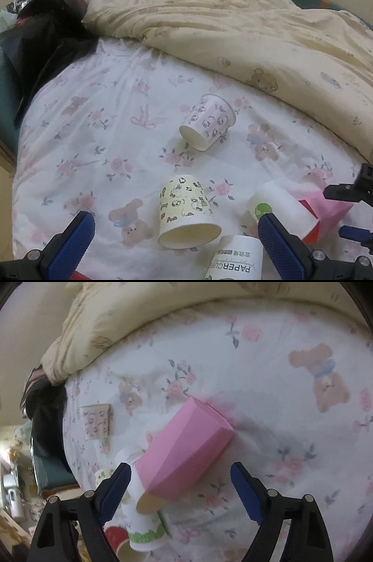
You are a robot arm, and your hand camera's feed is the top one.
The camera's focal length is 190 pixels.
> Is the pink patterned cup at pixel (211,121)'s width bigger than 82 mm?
No
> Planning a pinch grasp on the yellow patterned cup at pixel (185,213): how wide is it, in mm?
Around 58 mm
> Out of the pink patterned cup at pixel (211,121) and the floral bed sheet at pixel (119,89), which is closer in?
The pink patterned cup
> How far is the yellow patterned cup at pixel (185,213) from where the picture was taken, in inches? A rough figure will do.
Around 7 in
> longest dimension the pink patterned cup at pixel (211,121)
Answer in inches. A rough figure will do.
Around 3 in
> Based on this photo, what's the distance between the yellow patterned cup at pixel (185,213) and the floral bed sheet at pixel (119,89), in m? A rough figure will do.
Around 0.31 m
